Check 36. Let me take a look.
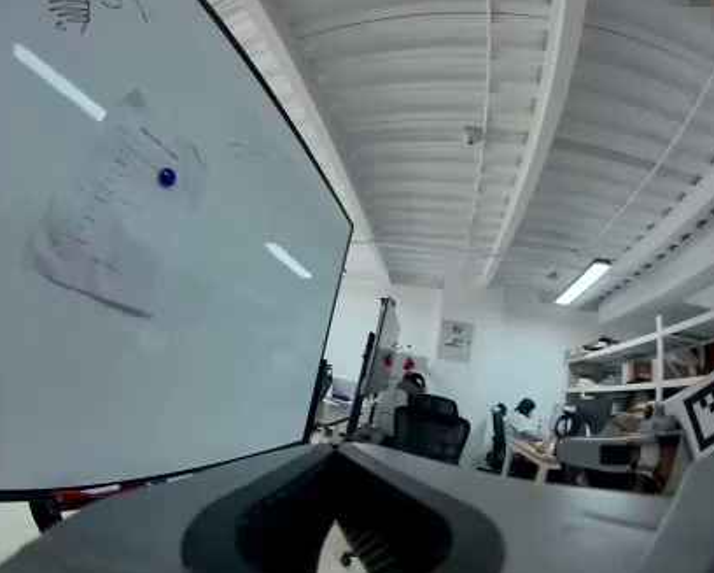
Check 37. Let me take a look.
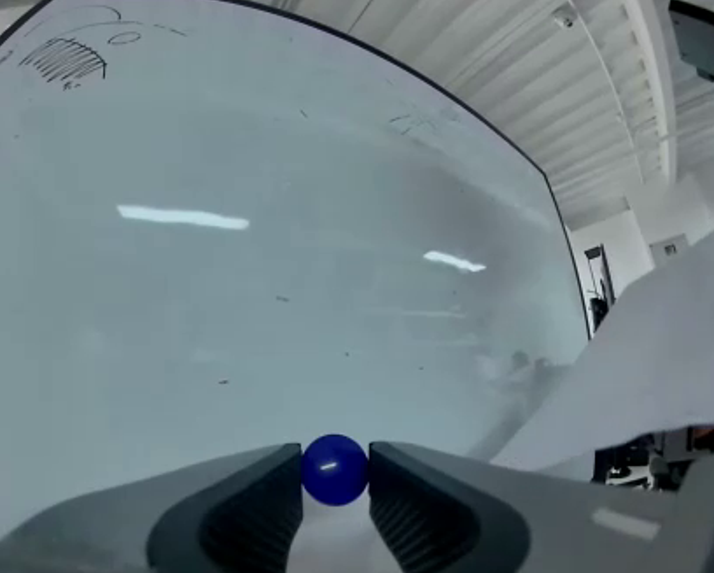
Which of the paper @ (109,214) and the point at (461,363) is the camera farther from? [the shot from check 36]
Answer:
The point at (461,363)
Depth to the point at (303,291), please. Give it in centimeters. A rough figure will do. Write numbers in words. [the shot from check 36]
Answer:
Seventy-six centimetres
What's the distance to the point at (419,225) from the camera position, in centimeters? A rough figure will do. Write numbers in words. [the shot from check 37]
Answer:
Thirty-one centimetres
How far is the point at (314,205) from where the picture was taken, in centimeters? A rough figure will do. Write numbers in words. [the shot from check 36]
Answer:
Seventy-eight centimetres
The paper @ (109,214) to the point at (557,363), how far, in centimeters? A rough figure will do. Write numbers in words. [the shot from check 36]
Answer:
Three hundred sixty-two centimetres
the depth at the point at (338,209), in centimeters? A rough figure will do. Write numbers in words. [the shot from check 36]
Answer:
Ninety-two centimetres
